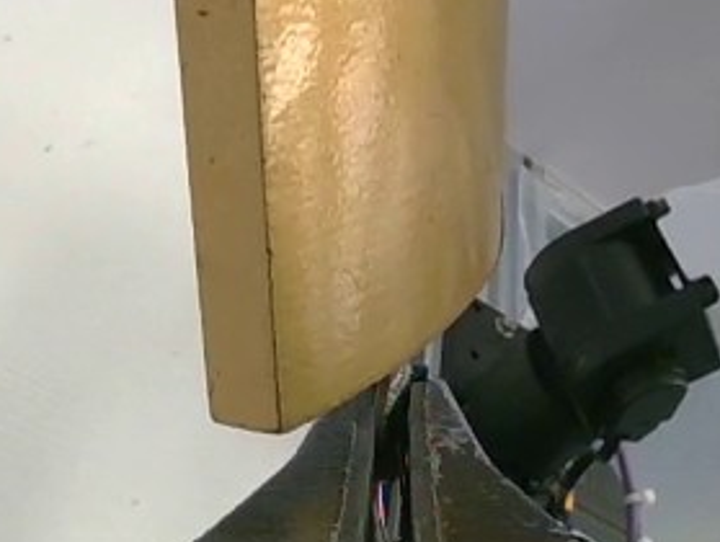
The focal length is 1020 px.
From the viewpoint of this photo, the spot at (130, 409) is 41.9 cm away.
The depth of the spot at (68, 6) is 57.1 cm.
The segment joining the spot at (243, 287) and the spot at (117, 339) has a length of 35.0 cm.
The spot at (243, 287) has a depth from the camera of 10.1 cm.
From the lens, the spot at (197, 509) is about 40.6 cm away.
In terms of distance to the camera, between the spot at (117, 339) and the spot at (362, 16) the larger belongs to the spot at (117, 339).
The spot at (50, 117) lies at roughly 50.4 cm from the camera.
